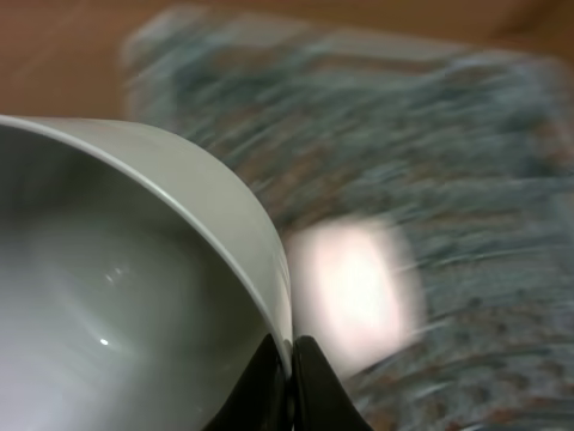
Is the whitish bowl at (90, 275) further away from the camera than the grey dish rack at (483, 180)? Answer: no
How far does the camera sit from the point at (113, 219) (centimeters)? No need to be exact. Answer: 14 centimeters
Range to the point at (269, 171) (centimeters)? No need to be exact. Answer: 41 centimeters
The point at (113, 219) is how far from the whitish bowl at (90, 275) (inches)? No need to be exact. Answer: 1 inch
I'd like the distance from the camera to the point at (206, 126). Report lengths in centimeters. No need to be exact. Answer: 40 centimeters
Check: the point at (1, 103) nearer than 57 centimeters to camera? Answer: yes
